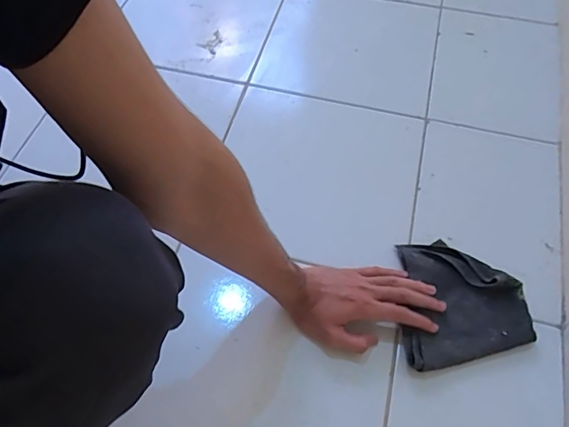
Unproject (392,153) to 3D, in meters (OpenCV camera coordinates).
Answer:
(0.164, -0.090, 0.711)

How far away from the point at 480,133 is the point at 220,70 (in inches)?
17.30

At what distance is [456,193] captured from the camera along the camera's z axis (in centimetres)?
67.1

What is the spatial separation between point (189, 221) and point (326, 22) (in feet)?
2.18

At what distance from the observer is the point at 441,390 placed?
53.9 centimetres

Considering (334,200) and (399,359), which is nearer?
(399,359)

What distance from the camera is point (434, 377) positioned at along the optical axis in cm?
53.9

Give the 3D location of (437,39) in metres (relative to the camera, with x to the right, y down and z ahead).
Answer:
(0.275, -0.314, 0.852)

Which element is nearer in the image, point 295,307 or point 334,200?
point 295,307

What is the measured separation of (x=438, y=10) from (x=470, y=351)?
2.065ft

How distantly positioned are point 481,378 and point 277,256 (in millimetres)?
289

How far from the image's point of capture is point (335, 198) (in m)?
0.74

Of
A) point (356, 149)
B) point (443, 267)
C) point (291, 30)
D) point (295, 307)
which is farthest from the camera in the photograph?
point (291, 30)

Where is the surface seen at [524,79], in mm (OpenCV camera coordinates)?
(439, -246, 876)

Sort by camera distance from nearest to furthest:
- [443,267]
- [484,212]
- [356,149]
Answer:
[443,267] → [484,212] → [356,149]

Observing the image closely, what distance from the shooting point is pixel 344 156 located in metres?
0.73

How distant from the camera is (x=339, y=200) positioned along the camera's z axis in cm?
74.1

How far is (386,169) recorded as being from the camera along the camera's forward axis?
2.318ft

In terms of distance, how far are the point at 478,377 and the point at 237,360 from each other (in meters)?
0.28

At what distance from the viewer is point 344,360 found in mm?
547

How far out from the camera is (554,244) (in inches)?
24.83

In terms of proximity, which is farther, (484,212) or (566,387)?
(484,212)

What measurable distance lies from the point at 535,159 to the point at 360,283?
0.35 metres
